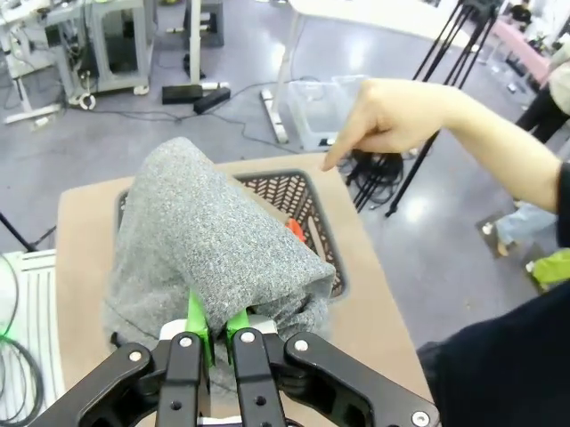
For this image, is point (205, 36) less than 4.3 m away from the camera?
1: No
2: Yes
2: Yes

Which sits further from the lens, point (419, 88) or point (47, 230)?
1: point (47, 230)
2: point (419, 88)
1: point (47, 230)

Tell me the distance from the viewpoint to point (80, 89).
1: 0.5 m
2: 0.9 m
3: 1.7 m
3: 1.7 m

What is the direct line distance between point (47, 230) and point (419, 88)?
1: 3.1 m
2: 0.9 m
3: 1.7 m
3: 1.7 m

